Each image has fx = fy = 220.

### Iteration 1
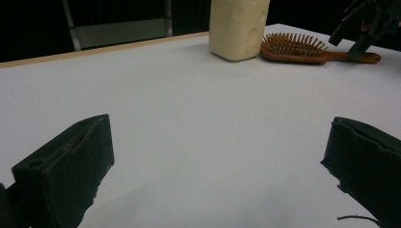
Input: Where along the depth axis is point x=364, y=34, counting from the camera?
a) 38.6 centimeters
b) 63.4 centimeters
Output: a)
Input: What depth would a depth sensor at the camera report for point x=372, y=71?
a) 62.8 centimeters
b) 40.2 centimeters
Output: b)
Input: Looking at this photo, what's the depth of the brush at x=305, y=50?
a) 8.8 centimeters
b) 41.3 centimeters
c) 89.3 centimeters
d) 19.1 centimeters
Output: b)
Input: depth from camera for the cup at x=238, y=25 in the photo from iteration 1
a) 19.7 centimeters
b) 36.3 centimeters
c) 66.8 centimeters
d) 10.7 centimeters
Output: b)
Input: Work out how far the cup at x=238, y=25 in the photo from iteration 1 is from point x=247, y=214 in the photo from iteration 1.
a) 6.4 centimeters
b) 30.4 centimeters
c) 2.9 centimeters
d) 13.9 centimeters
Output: b)

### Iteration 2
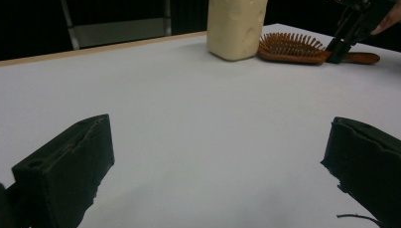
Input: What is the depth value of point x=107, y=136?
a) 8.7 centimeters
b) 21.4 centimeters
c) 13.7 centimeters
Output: a)
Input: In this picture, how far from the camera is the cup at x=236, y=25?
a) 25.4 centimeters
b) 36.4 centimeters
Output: b)
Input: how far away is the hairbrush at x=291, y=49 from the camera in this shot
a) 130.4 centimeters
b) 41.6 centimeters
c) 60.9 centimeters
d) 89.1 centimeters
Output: b)
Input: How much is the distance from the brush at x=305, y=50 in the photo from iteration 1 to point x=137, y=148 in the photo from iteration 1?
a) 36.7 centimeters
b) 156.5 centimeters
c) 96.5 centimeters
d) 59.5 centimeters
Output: a)
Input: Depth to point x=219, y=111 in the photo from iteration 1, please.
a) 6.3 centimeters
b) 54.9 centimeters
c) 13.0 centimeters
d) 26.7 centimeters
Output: d)
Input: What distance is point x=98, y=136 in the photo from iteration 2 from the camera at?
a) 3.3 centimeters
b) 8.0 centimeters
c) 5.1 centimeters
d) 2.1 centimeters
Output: b)
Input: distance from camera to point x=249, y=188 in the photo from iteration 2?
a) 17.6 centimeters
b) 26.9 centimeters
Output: a)
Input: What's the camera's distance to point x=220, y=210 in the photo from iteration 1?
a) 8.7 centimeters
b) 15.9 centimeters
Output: b)
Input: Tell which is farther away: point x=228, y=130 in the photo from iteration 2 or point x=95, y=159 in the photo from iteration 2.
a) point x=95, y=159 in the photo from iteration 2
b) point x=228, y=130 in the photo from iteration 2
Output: b)
